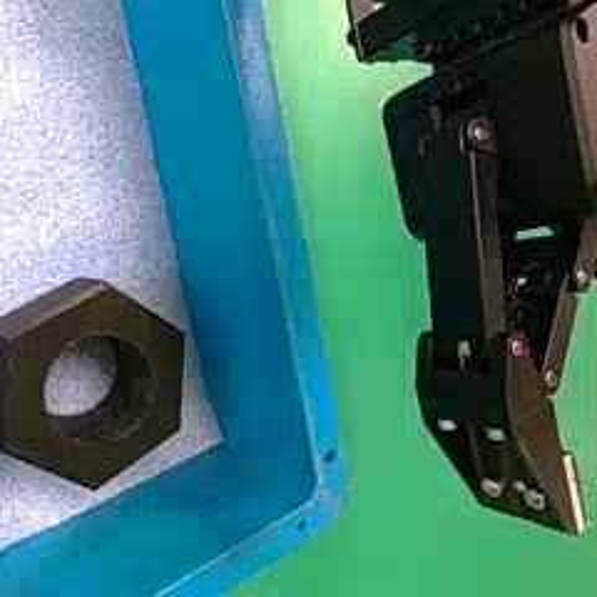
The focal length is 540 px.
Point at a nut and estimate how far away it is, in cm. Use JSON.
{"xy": [18, 384], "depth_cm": 22.8}
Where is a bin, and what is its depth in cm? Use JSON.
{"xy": [287, 309], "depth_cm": 25.1}
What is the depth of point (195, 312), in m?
0.314
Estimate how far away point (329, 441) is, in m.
0.268
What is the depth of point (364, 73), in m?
0.396
